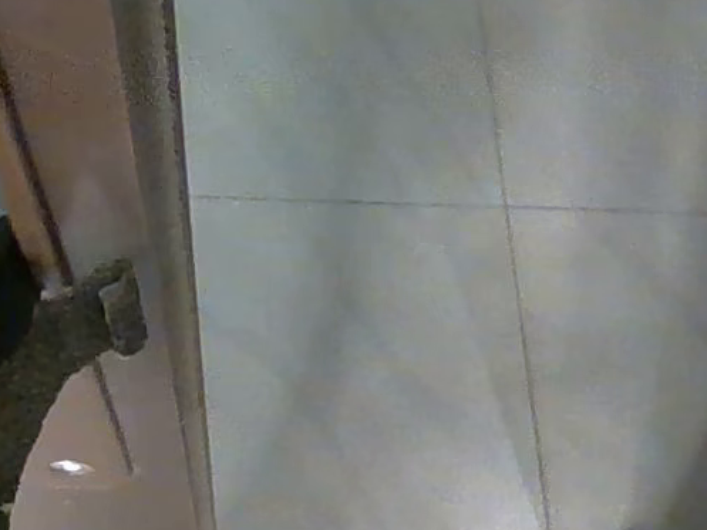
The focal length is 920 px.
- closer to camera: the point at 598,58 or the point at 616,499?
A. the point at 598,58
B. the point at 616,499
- B.
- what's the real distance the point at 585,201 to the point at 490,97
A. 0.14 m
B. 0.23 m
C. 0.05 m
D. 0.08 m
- B.
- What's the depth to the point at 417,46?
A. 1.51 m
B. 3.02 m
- A.
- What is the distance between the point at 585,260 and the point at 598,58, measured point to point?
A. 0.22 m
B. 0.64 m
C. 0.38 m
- C.
